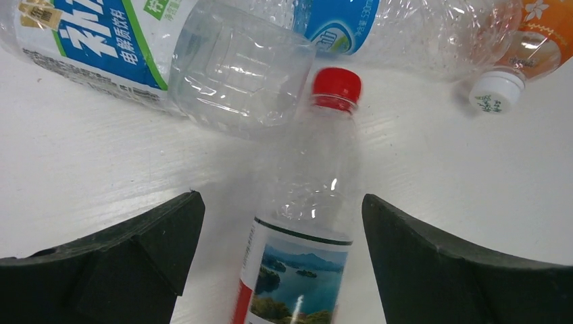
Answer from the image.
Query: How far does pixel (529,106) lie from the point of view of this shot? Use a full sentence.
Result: From the viewpoint of this photo, pixel (529,106) is 261 millimetres away.
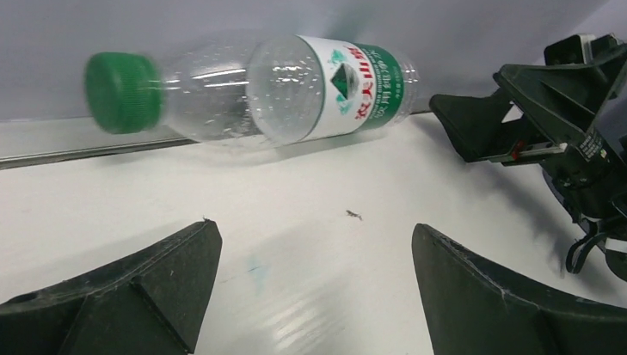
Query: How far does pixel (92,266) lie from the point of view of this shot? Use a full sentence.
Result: From the viewpoint of this photo, pixel (92,266) is 140 millimetres away.
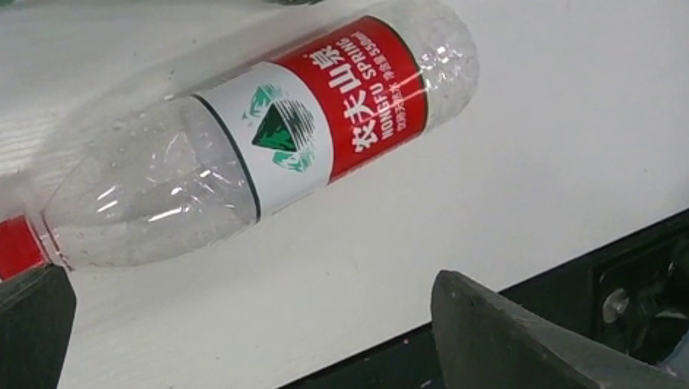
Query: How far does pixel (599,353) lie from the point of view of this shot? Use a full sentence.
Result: From the viewpoint of this photo, pixel (599,353) is 97 millimetres away.
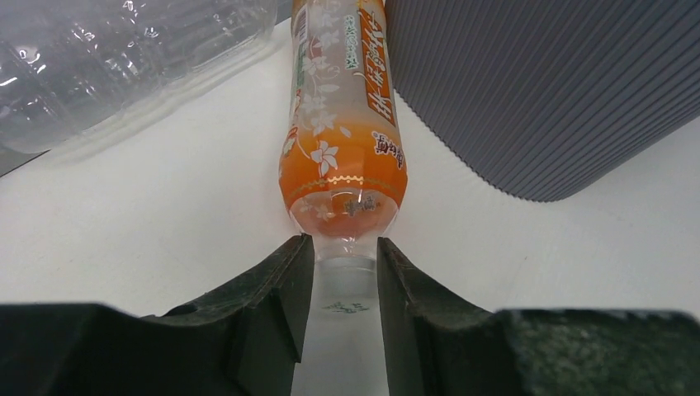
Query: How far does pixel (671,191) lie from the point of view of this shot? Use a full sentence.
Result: From the viewpoint of this photo, pixel (671,191) is 269 millimetres away.
